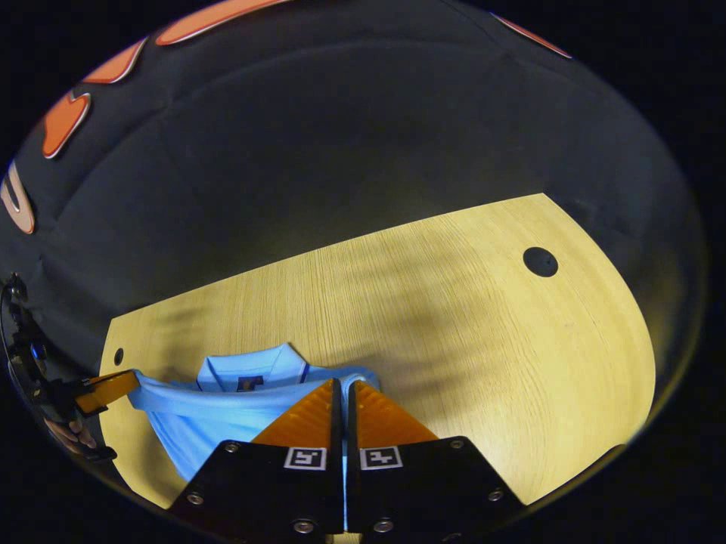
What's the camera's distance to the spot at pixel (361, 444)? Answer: I'd say 0.071 m.
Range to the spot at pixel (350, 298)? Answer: 0.283 m or so.
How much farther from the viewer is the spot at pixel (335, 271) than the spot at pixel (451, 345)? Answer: 0.094 m behind.
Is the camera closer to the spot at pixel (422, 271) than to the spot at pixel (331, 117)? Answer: No.
